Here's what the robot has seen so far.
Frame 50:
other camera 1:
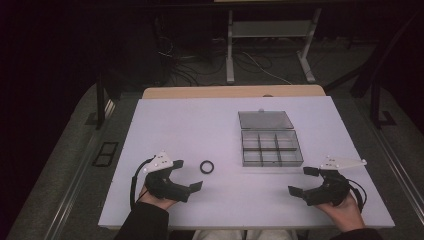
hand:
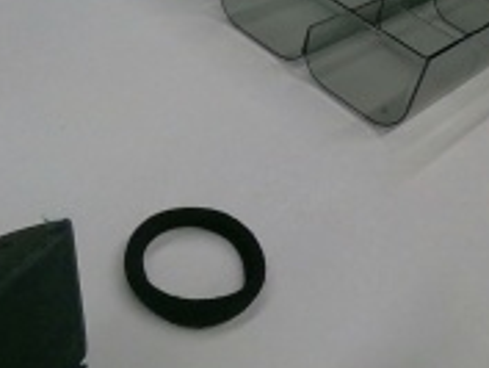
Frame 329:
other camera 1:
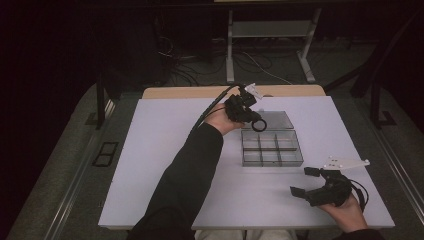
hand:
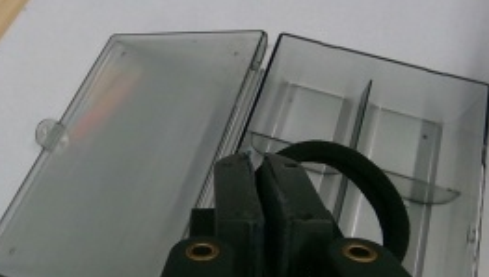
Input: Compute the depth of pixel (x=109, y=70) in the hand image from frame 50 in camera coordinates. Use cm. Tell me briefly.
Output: 28.2 cm.
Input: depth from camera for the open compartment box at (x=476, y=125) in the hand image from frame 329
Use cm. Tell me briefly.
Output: Estimated at 22.8 cm.
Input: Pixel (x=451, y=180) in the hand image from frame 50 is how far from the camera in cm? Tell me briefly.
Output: Somewhere near 26.2 cm.
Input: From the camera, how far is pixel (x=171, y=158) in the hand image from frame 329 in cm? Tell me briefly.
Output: Looks like 25.6 cm.
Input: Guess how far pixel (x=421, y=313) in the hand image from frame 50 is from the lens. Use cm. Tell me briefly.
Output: I'd estimate 21.1 cm.
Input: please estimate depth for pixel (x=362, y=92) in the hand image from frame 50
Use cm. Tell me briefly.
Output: I'd estimate 27.5 cm.
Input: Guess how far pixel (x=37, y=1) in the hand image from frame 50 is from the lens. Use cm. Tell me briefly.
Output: Depth: 31.2 cm.
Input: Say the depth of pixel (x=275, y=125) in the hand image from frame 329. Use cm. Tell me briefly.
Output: Approximately 27.0 cm.
